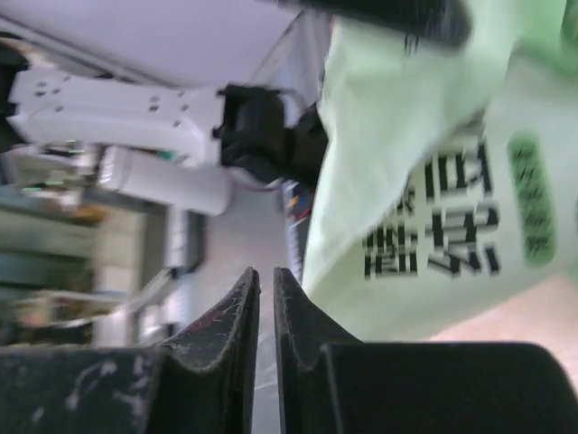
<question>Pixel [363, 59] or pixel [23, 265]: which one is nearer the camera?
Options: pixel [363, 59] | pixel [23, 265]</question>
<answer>pixel [363, 59]</answer>
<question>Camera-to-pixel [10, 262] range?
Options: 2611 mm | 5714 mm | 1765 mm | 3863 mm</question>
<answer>3863 mm</answer>
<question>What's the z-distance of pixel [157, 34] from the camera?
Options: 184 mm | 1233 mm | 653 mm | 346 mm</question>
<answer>653 mm</answer>
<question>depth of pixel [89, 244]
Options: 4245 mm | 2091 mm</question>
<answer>4245 mm</answer>
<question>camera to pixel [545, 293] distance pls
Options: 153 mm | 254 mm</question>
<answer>254 mm</answer>
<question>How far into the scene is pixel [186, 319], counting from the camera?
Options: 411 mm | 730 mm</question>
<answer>730 mm</answer>
